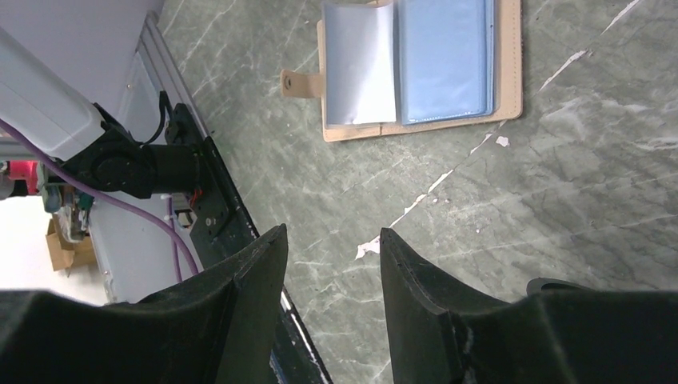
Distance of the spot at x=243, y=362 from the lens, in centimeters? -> 8.5
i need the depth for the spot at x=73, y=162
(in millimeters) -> 340
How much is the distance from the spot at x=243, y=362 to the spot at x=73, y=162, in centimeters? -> 35.9
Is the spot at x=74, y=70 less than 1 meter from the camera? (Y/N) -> Y
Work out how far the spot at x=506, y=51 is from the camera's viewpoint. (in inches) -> 8.3
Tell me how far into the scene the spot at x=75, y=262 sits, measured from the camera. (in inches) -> 90.8
